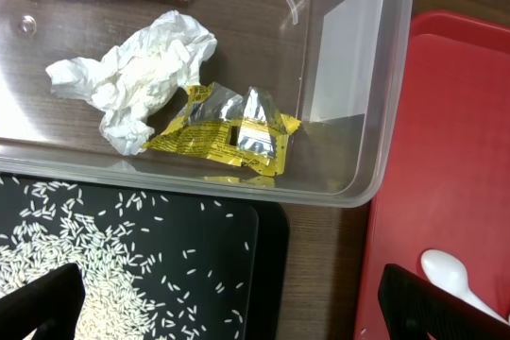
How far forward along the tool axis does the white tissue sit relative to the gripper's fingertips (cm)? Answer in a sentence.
I'd say 13cm.
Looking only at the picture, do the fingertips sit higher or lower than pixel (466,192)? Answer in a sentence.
The fingertips are lower in the picture.
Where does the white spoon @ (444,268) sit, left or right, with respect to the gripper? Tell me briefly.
Right, that's it.
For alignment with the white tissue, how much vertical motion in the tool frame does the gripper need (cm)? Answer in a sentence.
Offset is 4cm up.
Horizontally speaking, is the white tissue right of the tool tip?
No.
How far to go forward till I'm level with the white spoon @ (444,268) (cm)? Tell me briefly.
Approximately 14cm.
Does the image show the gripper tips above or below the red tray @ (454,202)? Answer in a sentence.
The gripper tips appear below the red tray @ (454,202) in the image.
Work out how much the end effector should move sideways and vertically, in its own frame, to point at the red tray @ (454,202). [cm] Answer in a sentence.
The gripper should go 20cm to the right and 8cm down.
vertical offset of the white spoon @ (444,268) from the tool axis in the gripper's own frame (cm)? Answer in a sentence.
Move the gripper 13cm down.
